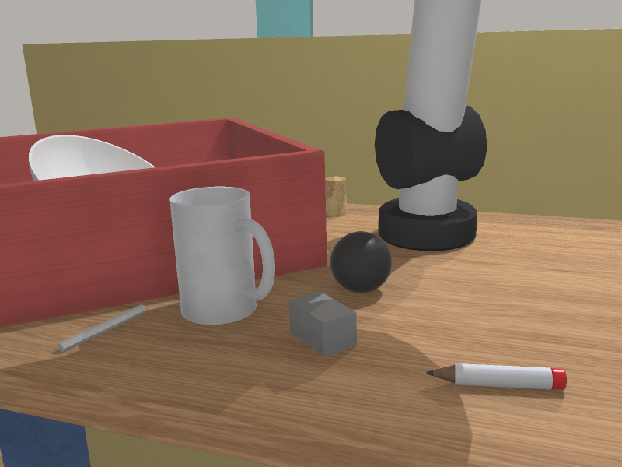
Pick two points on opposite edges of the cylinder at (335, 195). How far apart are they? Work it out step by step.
Physical span ≈ 5.2 cm
Opposite edges: (335, 176), (336, 216)
Span in the image = √((336 − 335)² + (216 − 176)²) = 40 px
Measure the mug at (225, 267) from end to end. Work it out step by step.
Physical span ≈ 11.9 cm
Opposite edges: (217, 187), (231, 321)
Span in the image = √((231 − 217)² + (321 − 187)²) = 135 px
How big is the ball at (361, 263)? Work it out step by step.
Physical span ≈ 5.5 cm
Opposite edges: (361, 231), (361, 293)
Span in the image = 293 − 231 = 62 px
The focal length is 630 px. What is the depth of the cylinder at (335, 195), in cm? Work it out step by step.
Distance = focal length × physical span ÷ span in the image = 630 × 5.2 ÷ 40 = 81.9 cm
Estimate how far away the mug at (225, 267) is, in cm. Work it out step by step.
Distance = focal length × physical span ÷ span in the image = 630 × 11.9 ÷ 135 = 55.5 cm
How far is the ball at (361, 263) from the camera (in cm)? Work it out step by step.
Distance = focal length × physical span ÷ span in the image = 630 × 5.5 ÷ 62 = 55.9 cm
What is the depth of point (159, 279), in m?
0.583
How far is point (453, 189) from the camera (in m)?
0.698
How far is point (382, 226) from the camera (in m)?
0.717
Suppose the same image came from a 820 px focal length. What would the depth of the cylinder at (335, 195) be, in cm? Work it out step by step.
Distance = focal length × physical span ÷ span in the image = 820 × 5.2 ÷ 40 = 106.6 cm
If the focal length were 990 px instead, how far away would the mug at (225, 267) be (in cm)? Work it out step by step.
Distance = focal length × physical span ÷ span in the image = 990 × 11.9 ÷ 135 = 87.3 cm
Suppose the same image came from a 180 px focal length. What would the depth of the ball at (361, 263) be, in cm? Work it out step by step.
Distance = focal length × physical span ÷ span in the image = 180 × 5.5 ÷ 62 = 16.0 cm
